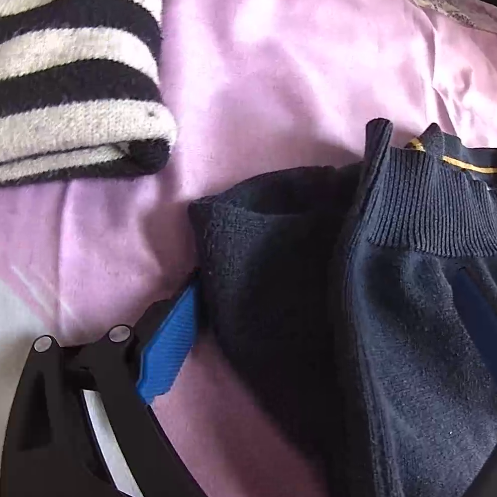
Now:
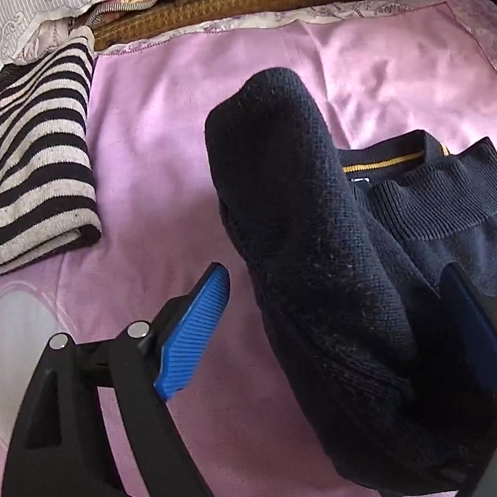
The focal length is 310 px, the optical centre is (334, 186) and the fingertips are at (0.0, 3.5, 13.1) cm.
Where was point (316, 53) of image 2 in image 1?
[432, 34]
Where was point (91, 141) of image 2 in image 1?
[163, 0]
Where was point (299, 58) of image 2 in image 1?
[415, 29]
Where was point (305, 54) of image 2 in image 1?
[420, 28]
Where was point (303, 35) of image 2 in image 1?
[417, 9]
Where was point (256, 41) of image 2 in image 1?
out of view
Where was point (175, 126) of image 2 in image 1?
[287, 38]
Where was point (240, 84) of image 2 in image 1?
[366, 26]
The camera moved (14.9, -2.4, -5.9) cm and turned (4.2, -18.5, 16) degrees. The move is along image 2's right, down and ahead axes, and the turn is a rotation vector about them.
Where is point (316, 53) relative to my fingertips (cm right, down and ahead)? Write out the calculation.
In image 1: (432, 34)
Lens distortion: noticeable, but triangulation still works here
Corrected for the turn = (432, 34) rotated by (-4.2, 18.5, -16) degrees = (499, 4)
Parallax in x = 499 − 316 = 183 px
Pixels from centre = 499 − 334 = 165 px
Depth = (focal length × move right − pixels from centre × move ahead) ÷ parallax = (310 × 14.9 − 165 × (-5.9)) ÷ 183 = (4619 − (-973.5)) ÷ 183 = 5592.5 ÷ 183 = 30.6 cm
Right of the camera ≈ -1.9 cm
Down from the camera ≈ -14.1 cm
Offset = (right, down, depth) − fingertips = (-1.9, -14.1, 30.6) − (0.0, 3.5, 13.1) = (-1.9, -17.6, 17.5) cm
Would the fingertips close on that exact spot? no
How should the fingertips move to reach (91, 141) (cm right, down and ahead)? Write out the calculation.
In image 1: (163, 0)
Lens distortion: too large to triangulate
Estimated depth ≈ 22.1 cm
Right of the camera ≈ -22.7 cm
Down from the camera ≈ -4.2 cm
Offset = (right, down, depth) − fingertips = (-22.7, -4.2, 22.1) − (0.0, 3.5, 13.1) = (-22.7, -7.7, 9.0) cm
Would the fingertips close on that exact spot? no
